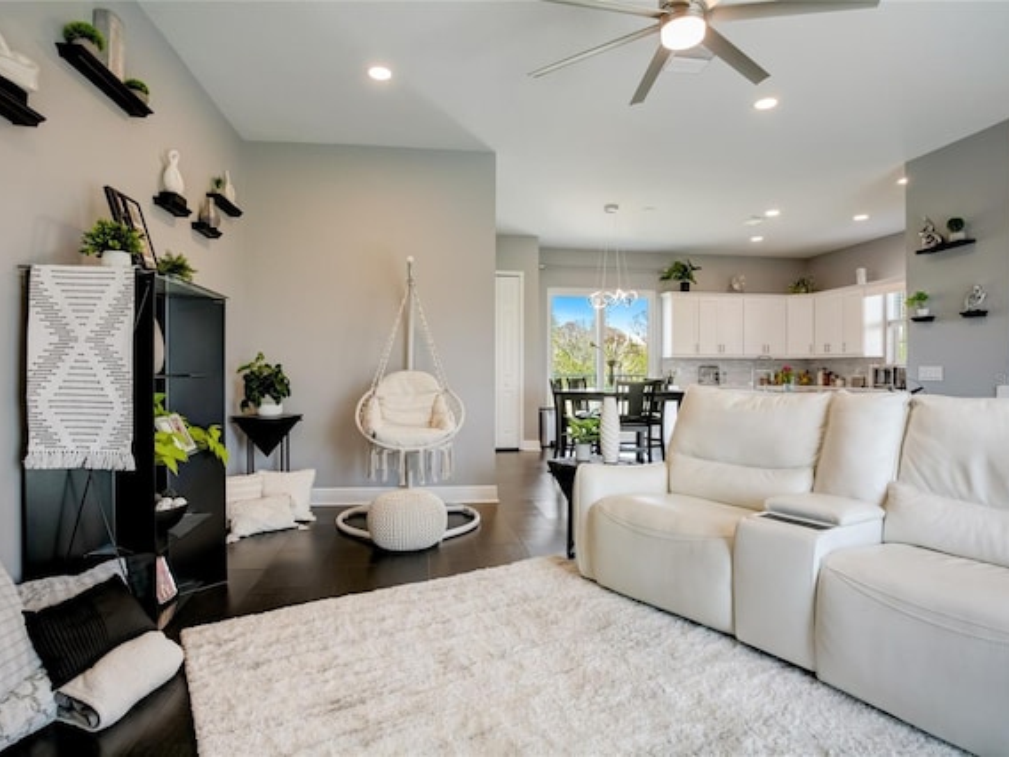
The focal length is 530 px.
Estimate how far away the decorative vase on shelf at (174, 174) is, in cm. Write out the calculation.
Endpoints: (172, 149), (178, 194)
Physical size ≈ 24.2 cm
Size in pixels = √((178 − 172)² + (194 − 149)²) = 45 px
Depth = focal length × physical size / size in pixels = 530 × 24.2 / 45 = 285.0 cm
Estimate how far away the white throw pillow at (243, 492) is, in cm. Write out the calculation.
Endpoints: (230, 475), (230, 520)
Physical size ≈ 30.0 cm
Size in pixels = 520 − 475 = 45 px
Depth = focal length × physical size / size in pixels = 530 × 30.0 / 45 = 353.3 cm
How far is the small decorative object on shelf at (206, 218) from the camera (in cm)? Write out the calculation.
Endpoints: (207, 196), (207, 239)
Physical size ≈ 26.8 cm
Size in pixels = 239 − 196 = 43 px
Depth = focal length × physical size / size in pixels = 530 × 26.8 / 43 = 330.3 cm
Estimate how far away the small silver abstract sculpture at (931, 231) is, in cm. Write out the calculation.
Endpoints: (927, 216), (927, 249)
Physical size ≈ 26.9 cm
Size in pixels = 249 − 216 = 33 px
Depth = focal length × physical size / size in pixels = 530 × 26.9 / 33 = 432.0 cm
